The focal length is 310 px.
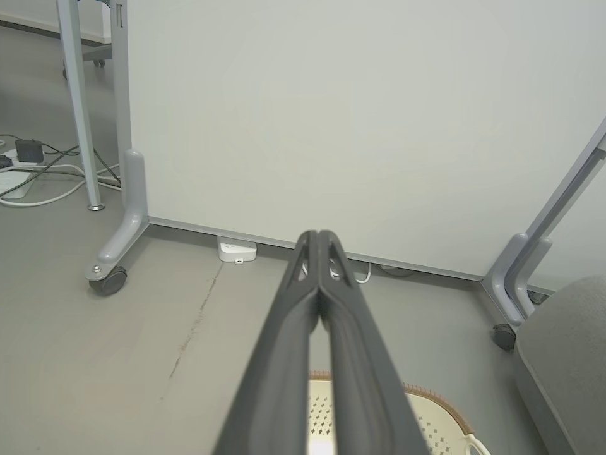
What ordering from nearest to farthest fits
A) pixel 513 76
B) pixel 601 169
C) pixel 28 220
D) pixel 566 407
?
pixel 566 407 < pixel 513 76 < pixel 601 169 < pixel 28 220

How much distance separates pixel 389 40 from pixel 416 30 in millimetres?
49

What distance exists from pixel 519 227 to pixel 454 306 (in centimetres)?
27.5

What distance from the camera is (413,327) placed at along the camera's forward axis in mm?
751

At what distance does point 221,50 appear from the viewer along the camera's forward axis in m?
0.559

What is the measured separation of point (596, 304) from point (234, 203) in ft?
2.396

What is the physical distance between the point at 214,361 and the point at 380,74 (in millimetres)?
627

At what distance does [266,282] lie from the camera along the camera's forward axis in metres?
0.780

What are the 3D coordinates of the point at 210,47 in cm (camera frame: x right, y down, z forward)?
(-16.8, -32.9, 55.8)

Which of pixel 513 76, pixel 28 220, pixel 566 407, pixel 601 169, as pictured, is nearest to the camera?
pixel 566 407

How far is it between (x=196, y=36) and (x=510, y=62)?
586 mm

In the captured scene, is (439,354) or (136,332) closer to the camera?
(136,332)

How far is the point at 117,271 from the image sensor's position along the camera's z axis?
66.6cm

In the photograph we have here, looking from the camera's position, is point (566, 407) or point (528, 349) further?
point (528, 349)

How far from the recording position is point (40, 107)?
1.352 meters

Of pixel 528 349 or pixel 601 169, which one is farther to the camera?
pixel 601 169

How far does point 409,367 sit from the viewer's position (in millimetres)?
654

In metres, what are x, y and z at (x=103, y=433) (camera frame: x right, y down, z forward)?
(-0.296, 0.306, 0.471)

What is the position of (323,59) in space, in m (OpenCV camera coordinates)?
(0.039, -0.312, 0.557)

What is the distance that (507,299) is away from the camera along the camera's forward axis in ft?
2.593

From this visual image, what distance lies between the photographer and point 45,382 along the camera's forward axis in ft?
1.679

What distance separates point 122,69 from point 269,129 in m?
0.295

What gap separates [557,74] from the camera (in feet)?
1.778
